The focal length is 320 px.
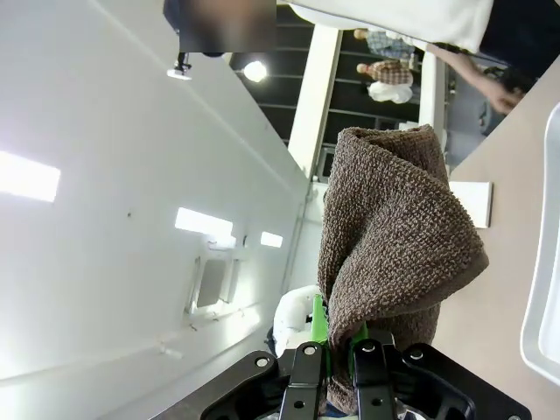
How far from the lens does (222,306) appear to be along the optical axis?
3590 mm

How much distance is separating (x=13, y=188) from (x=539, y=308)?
1.87 metres

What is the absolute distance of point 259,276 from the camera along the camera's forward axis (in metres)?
4.58

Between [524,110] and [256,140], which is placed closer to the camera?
[524,110]

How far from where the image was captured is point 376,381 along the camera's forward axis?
0.09 m

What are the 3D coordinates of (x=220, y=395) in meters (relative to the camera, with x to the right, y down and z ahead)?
(-0.017, 0.053, 0.086)

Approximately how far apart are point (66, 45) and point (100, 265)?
53.04 inches

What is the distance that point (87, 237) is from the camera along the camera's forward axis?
170.5 centimetres

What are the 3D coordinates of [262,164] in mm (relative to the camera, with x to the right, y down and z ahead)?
(-166, -707, 4066)

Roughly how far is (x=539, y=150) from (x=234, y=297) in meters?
3.69

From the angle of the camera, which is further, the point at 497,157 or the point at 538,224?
the point at 497,157

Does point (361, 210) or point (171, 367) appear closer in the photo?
point (361, 210)

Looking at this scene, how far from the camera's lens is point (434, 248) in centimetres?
9.8

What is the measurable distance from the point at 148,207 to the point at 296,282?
4.20 metres

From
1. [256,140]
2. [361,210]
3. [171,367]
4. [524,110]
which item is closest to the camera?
[361,210]

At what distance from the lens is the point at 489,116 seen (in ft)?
5.54

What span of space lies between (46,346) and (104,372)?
1.966 feet

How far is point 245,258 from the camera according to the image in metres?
4.04

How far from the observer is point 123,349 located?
2.08 m

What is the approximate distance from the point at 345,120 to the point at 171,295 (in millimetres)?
5259

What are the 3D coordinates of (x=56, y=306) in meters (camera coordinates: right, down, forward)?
(-1.265, 0.503, 1.500)

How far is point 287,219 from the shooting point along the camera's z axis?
547.7cm

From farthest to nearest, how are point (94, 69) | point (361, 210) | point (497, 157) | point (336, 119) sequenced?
point (336, 119) → point (94, 69) → point (497, 157) → point (361, 210)
